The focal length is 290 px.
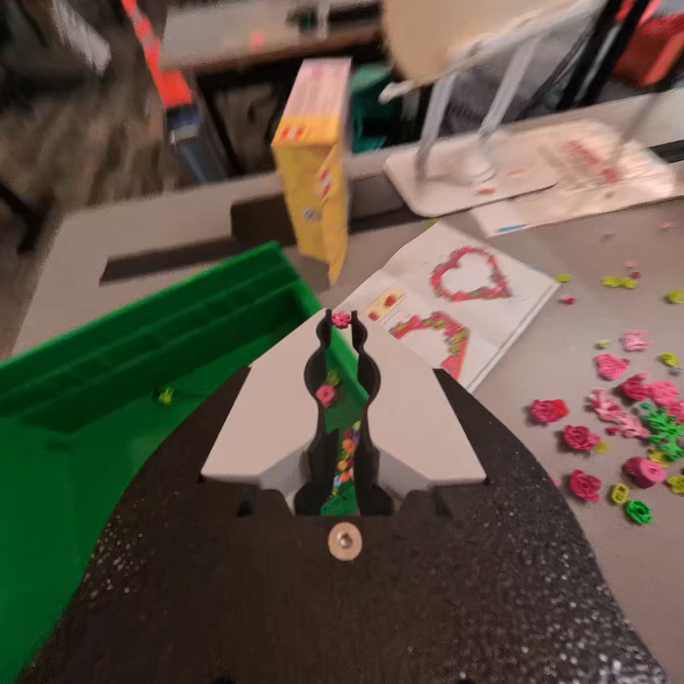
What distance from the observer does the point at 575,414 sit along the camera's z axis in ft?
0.867

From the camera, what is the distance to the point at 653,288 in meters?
0.323

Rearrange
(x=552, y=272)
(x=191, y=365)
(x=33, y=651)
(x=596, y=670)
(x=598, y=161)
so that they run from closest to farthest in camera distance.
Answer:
(x=596, y=670)
(x=33, y=651)
(x=191, y=365)
(x=552, y=272)
(x=598, y=161)

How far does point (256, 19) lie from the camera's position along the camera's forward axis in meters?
1.292

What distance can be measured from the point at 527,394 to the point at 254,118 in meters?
2.853

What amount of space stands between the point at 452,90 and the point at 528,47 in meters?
2.604

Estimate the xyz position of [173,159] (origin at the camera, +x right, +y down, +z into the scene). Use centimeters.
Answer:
(-120.5, -130.4, 205.4)

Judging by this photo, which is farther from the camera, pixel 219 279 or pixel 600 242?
pixel 600 242

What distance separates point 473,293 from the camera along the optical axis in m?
0.331

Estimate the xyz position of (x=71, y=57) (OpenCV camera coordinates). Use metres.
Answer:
(-3.078, -3.232, 3.261)

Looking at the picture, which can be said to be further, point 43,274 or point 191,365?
point 43,274

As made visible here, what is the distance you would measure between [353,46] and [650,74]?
7.477ft

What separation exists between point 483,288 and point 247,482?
342 mm

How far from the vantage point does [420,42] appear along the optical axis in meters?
0.264

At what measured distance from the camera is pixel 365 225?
0.408 meters

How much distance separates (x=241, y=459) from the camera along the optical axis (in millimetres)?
67

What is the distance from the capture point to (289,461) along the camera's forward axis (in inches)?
2.64

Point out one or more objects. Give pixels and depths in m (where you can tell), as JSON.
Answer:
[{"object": "green bin", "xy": [155, 333], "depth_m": 0.257}, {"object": "open instruction booklet", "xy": [462, 296], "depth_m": 0.330}, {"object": "yellow box", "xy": [318, 166]}]
